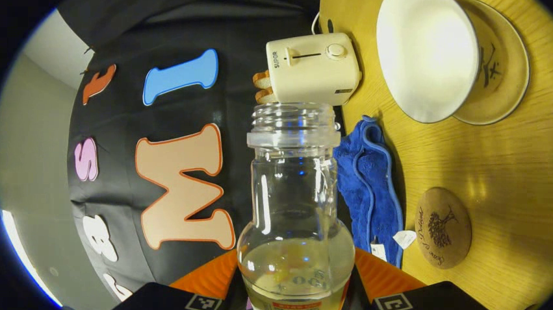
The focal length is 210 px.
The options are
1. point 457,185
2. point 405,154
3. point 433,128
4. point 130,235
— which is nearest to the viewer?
point 457,185

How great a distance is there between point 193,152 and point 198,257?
324mm

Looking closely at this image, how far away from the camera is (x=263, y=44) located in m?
0.53

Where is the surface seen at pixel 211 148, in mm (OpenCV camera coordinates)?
(-164, -18, 507)

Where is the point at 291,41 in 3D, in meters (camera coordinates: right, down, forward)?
(0.019, -0.210, 0.292)

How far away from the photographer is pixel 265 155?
0.08m

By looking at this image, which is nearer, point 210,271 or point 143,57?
point 210,271

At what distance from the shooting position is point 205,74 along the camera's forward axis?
530 mm

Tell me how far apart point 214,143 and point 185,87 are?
0.21 meters

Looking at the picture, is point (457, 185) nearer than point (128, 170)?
Yes

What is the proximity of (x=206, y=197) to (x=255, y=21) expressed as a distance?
1.962 feet

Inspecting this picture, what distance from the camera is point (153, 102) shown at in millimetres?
537

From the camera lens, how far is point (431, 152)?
172 millimetres

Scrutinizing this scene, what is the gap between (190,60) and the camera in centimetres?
53.9

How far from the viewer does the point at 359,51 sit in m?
0.30

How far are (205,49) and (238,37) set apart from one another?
11.1 centimetres

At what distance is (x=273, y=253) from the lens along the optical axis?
0.08 meters
